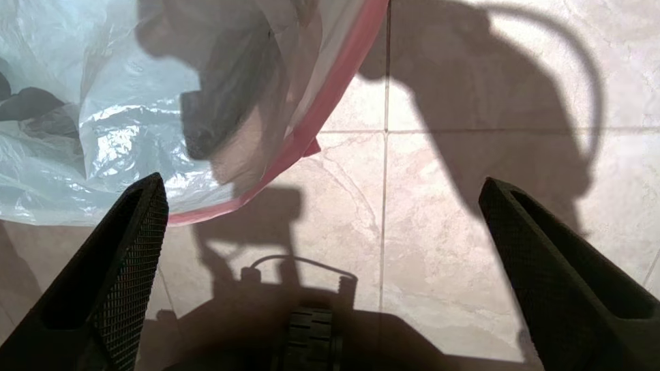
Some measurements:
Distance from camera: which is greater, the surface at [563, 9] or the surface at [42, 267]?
surface at [42, 267]
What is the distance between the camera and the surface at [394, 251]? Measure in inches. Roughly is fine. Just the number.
21
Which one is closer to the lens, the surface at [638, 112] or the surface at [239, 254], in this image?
surface at [638, 112]
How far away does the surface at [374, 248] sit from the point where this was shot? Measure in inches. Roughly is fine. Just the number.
21
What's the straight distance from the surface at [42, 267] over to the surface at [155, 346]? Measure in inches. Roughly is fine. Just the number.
8
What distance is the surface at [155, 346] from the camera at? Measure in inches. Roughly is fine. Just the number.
26
